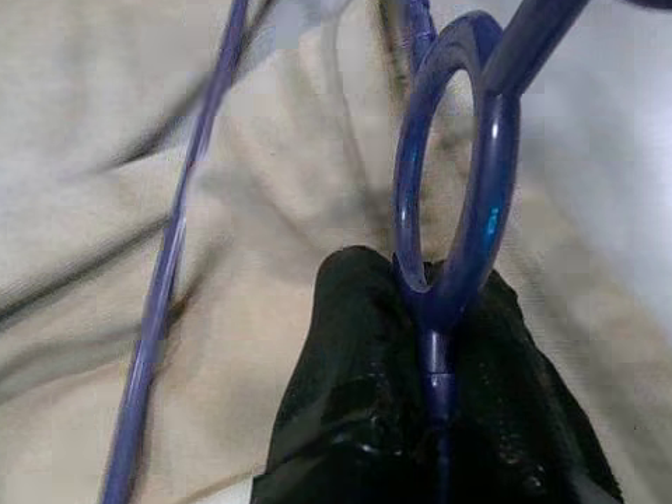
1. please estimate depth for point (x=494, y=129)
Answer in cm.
6 cm.
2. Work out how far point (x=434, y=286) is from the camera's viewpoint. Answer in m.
0.07 m.
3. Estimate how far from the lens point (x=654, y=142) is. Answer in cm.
12 cm.
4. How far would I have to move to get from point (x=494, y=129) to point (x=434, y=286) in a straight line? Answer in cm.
2 cm.
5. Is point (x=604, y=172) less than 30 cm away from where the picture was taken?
Yep.
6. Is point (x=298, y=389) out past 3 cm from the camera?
Yep.
